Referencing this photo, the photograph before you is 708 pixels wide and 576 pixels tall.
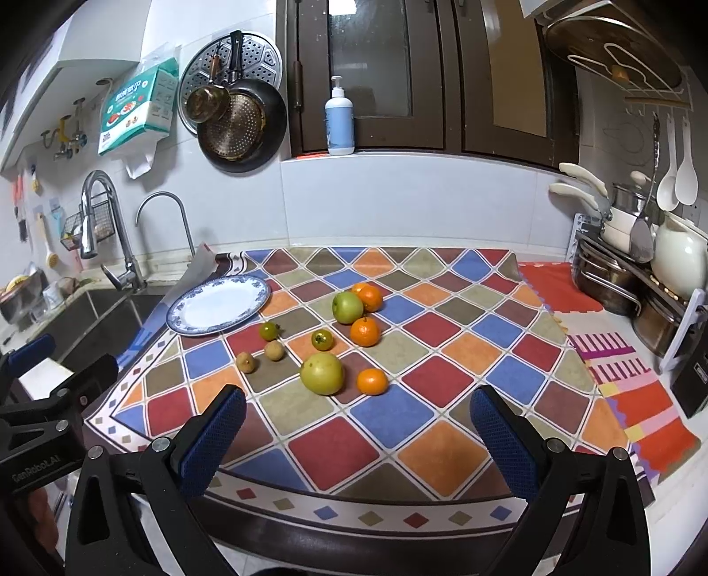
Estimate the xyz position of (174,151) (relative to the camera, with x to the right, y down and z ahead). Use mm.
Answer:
(-477, -397, 507)

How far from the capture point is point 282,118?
0.464 m

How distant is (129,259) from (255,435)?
0.693m

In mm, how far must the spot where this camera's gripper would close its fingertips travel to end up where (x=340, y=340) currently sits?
267

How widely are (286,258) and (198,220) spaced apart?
0.281 m

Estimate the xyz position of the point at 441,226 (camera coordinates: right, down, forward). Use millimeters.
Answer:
(189, -176, 582)

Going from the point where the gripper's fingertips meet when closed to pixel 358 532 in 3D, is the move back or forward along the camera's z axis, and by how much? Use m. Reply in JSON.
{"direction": "forward", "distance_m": 0.037}

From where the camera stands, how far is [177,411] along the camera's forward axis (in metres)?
0.271

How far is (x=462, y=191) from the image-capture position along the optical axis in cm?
53.3

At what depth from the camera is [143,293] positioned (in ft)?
2.009

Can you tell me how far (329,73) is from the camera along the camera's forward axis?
466 mm

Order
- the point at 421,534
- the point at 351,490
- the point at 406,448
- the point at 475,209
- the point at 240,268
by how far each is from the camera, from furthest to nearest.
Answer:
the point at 240,268, the point at 475,209, the point at 406,448, the point at 351,490, the point at 421,534

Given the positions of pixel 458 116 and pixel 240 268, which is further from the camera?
pixel 240 268

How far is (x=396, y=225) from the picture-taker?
23.29 inches

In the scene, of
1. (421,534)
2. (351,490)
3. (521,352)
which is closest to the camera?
(421,534)

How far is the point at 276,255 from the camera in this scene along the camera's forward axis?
2.024ft

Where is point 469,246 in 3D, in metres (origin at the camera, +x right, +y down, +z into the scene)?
(0.256, -0.133, 0.582)

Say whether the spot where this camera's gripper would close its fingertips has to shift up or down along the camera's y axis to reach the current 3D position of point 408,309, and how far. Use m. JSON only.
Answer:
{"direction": "up", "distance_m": 0.028}

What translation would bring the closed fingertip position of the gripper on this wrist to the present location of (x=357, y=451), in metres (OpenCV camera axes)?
(-0.002, 0.108, 0.112)

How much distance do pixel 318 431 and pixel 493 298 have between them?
39.3cm

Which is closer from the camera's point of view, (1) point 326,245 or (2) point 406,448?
(2) point 406,448

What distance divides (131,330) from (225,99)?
1.795 ft

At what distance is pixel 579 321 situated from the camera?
400mm

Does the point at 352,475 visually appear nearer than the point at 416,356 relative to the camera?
Yes

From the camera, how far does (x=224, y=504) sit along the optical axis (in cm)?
17.9

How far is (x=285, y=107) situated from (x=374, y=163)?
9.27 inches

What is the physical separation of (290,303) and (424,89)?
1.844 ft
